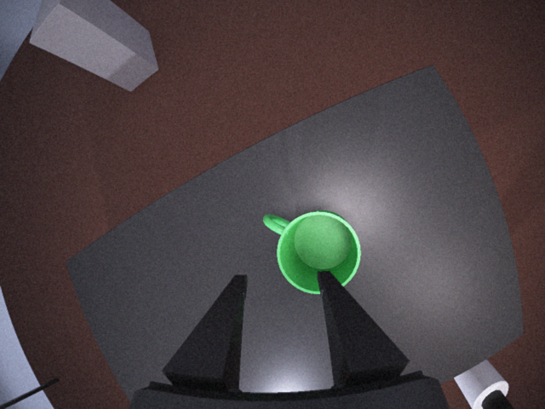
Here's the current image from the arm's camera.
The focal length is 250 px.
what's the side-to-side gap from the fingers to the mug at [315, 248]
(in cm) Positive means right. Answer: 5.7
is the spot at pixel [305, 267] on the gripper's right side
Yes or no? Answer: yes
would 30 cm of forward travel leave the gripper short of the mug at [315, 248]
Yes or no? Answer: no
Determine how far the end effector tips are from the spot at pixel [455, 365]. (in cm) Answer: 43.6
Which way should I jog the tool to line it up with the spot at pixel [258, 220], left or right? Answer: left
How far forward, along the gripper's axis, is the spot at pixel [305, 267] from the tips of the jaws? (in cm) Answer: 16.2
